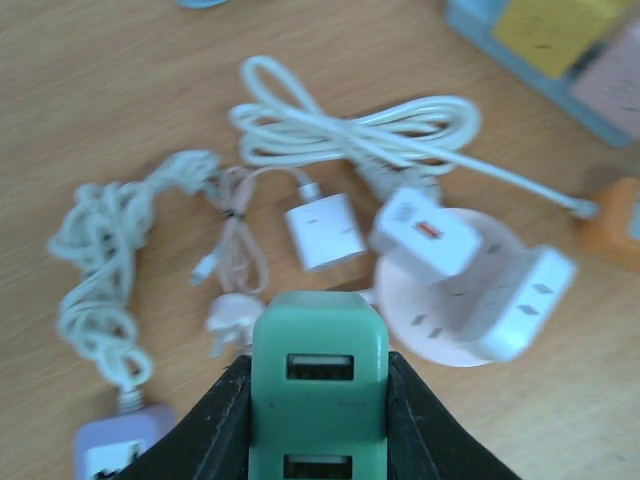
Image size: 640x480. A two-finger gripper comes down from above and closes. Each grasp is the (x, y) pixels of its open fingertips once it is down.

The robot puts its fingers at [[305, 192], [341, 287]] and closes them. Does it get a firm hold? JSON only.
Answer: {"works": true}

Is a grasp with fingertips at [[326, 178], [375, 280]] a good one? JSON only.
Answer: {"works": true}

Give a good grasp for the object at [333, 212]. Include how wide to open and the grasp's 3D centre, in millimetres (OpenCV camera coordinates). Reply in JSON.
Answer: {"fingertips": [[283, 252], [367, 222]], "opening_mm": 63, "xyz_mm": [6, 0, 276]}

